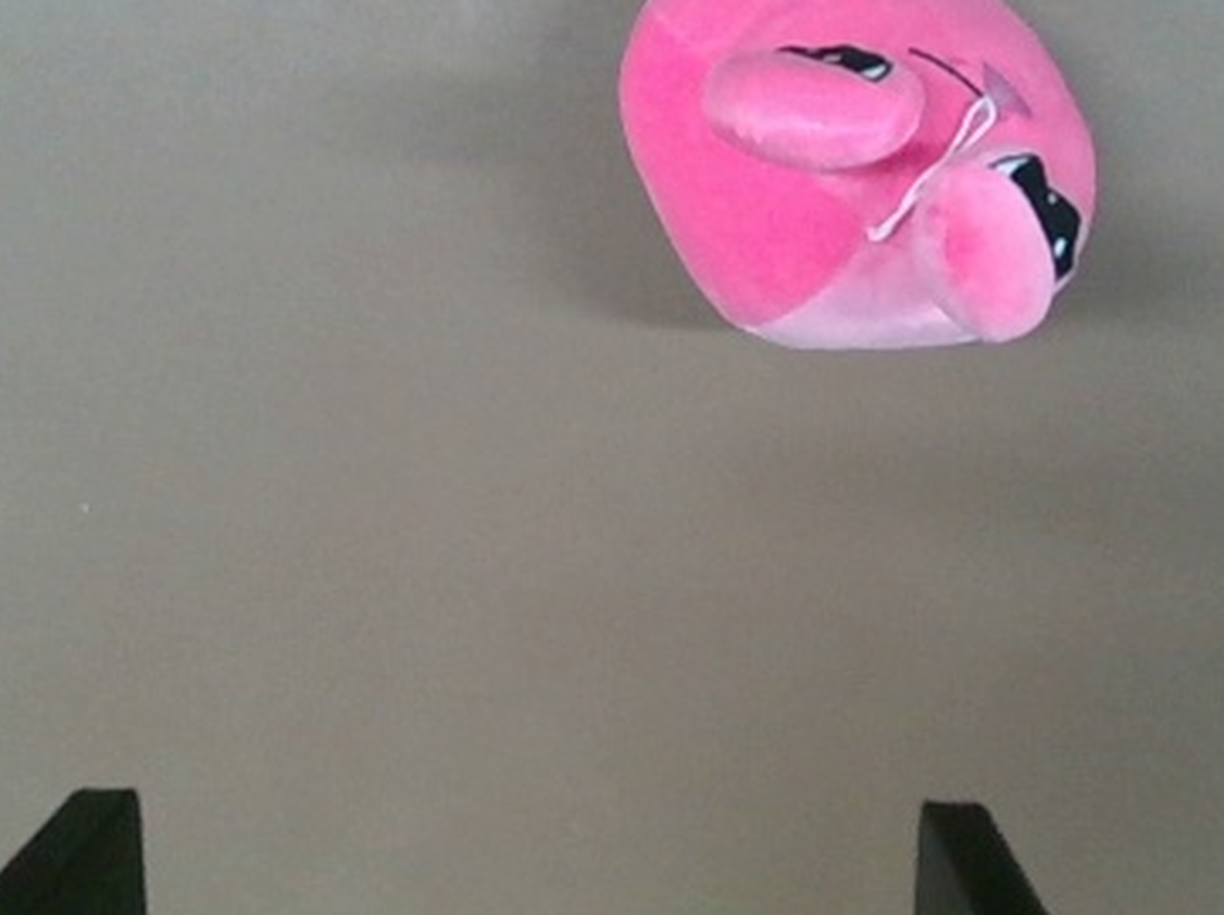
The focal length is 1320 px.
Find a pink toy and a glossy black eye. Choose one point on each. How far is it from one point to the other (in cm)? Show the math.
Pink toy: pixel (856, 133), depth ≈ 35.8 cm
Glossy black eye: pixel (869, 66), depth ≈ 37.1 cm
Offset across the image ≈ 2.3 cm
Depth offset = 37.1 − 35.8 = 1.3 cm
Straight-line distance = √(offset across the image² + depth offset²) = √(2.3² + 1.3²) = 2.6 cm
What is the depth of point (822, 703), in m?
0.617
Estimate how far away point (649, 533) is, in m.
0.601
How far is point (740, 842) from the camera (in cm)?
63.9
